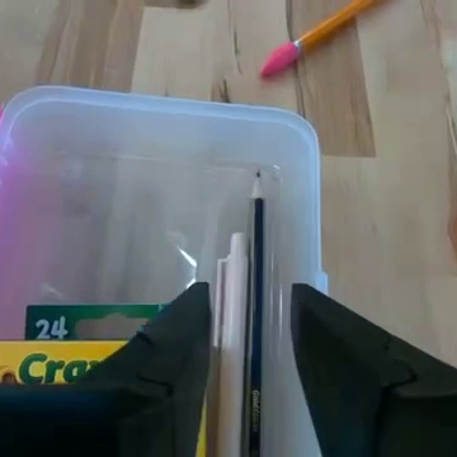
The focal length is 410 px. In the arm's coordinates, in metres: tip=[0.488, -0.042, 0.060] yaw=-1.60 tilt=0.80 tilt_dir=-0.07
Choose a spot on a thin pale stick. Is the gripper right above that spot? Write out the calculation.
Thin pale stick: pixel (232, 305)
Going straight down, the gripper lands at: (241, 345)
Gap right in the picture ~ -0.002 m
Gap up in the picture ~ 0.017 m
Picture right, in the arm's axes = (cos(yaw), sin(yaw)) = (cos(-1.60), sin(-1.60)) = (-0.029, -1.000)
Picture up, in the arm's axes = (-sin(yaw), cos(yaw)) = (1.000, -0.029)
Move = gap right * picture right + gap up * picture up = -0.002 * (-0.029, -1.000) + 0.017 * (1.000, -0.029) = (0.017, 0.002) m
New position = tip + move = (0.488, -0.042) + (0.017, 0.002) = (0.505, -0.040) m
Length of the move = sqrt(0.017**2 + 0.002**2) = 0.017 m
Lined up (within 0.02 m)? 0.017 < 0.02, so yes
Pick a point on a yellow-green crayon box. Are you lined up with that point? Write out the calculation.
Yellow-green crayon box: pixel (65, 362)
Going straight down, the gripper lands at: (241, 345)
Gap right in the picture ~ -0.059 m
Gap up in the picture ~ -0.011 m
Picture right, in the arm's axes = (cos(yaw), sin(yaw)) = (cos(-1.60), sin(-1.60)) = (-0.029, -1.000)
Picture up, in the arm's axes = (-sin(yaw), cos(yaw)) = (1.000, -0.029)
Move = gap right * picture right + gap up * picture up = -0.059 * (-0.029, -1.000) + (-0.011) * (1.000, -0.029) = (-0.009, 0.059) m
New position = tip + move = (0.488, -0.042) + (-0.009, 0.059) = (0.479, 0.017) m
Length of the move = sqrt((-0.009)**2 + 0.059**2) = 0.060 m
Lined up (within 0.02 m)? 0.060 >= 0.02, so no
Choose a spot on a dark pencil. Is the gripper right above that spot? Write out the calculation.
Dark pencil: pixel (257, 292)
Going straight down, the gripper lands at: (241, 345)
Gap right in the picture ~ 0.008 m
Gap up in the picture ~ 0.022 m
Picture right, in the arm's axes = (cos(yaw), sin(yaw)) = (cos(-1.60), sin(-1.60)) = (-0.029, -1.000)
Picture up, in the arm's axes = (-sin(yaw), cos(yaw)) = (1.000, -0.029)
Move = gap right * picture right + gap up * picture up = 0.008 * (-0.029, -1.000) + 0.022 * (1.000, -0.029) = (0.022, -0.009) m
New position = tip + move = (0.488, -0.042) + (0.022, -0.009) = (0.510, -0.051) m
Length of the move = sqrt(0.022**2 + (-0.009)**2) = 0.024 m
Lined up (within 0.02 m)? 0.024 >= 0.02, so no
